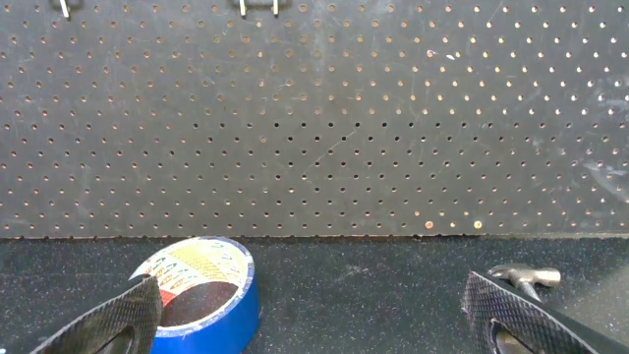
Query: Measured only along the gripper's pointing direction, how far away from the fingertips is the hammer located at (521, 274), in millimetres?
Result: 133
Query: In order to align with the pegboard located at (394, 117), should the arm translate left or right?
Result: right
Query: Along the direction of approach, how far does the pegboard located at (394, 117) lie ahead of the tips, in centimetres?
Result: 22.1
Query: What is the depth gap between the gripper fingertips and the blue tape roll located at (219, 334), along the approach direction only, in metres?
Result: 0.062
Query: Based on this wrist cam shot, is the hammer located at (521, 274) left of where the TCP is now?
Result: No.
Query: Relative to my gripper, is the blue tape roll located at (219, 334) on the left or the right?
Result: left
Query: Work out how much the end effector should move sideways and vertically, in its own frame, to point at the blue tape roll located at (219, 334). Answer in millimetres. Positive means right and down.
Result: (-63, 115)
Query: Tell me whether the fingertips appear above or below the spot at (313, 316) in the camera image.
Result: Above.
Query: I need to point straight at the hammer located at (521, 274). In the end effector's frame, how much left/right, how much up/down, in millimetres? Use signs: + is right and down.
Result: (176, 127)
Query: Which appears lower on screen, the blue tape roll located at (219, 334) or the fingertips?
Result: The blue tape roll located at (219, 334).
